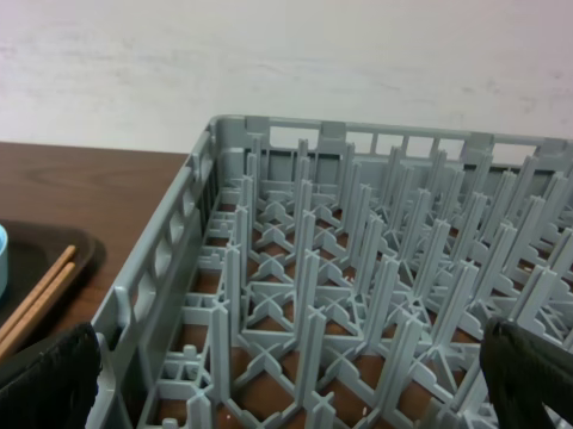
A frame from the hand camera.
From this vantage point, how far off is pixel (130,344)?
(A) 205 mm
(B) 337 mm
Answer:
A
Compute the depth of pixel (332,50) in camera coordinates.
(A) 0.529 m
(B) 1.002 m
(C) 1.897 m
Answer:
A
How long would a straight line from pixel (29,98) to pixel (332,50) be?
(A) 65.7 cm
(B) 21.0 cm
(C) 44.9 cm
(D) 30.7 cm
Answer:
C
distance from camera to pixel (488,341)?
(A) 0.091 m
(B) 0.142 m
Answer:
A
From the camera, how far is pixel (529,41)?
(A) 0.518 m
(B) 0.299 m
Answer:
A
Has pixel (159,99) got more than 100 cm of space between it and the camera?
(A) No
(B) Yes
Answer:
A
